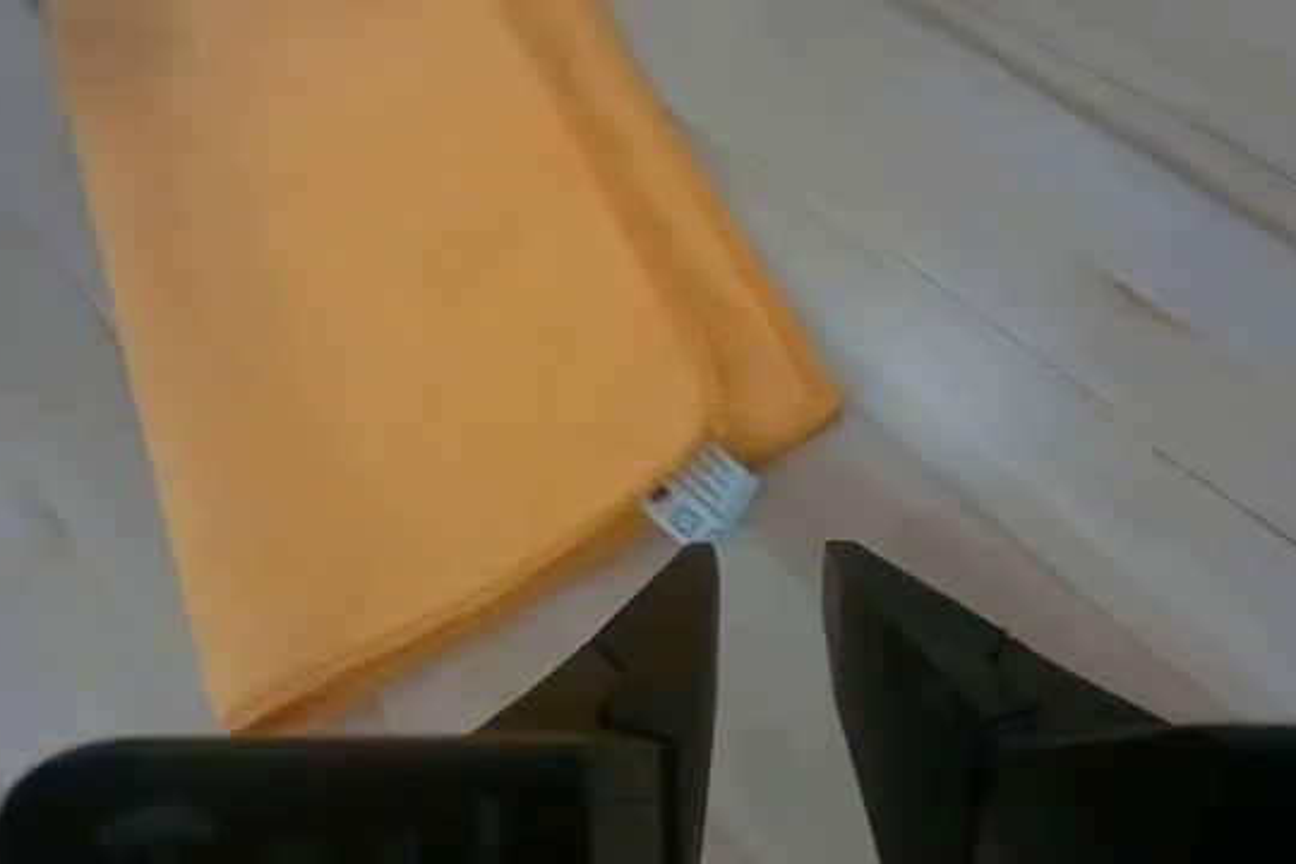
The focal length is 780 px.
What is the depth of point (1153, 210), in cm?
15.0
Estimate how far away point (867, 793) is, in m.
0.09
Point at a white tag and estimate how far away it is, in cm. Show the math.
Position in the image: (704, 500)
Edges: (668, 533), (738, 463)
Size in the image = √((738 − 668)² + (533 − 463)²) = 99 px
True size ≈ 2.0 cm
Distance from the camera = focal length × true size / size in the image = 780 × 2.0 / 99 = 15.8 cm
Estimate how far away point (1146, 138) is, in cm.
15.4
